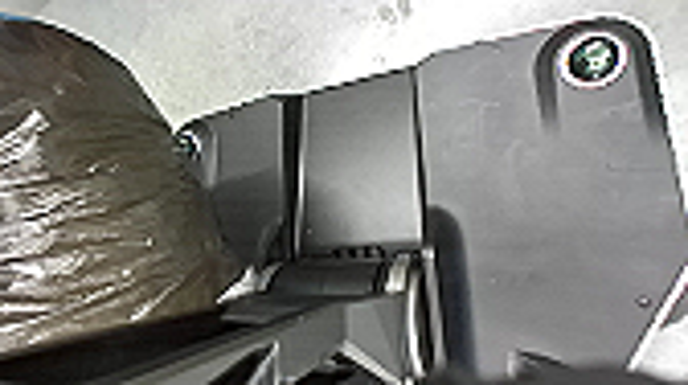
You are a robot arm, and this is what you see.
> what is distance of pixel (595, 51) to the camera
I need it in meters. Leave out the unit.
0.359
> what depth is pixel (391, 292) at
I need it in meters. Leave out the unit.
0.339
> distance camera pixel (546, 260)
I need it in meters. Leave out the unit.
0.362
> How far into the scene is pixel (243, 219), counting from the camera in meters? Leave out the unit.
0.523
